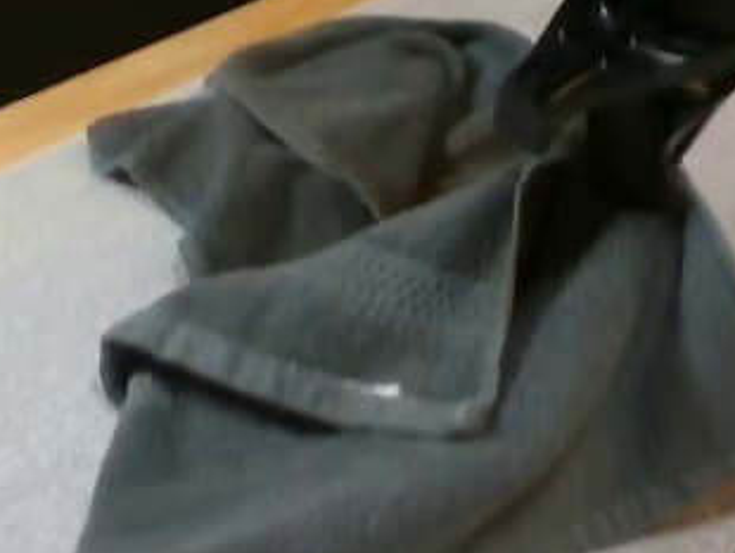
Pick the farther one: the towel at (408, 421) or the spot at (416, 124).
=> The spot at (416, 124).
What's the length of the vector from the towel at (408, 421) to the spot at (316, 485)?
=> 4 centimeters.
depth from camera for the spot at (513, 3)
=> 82 centimeters.
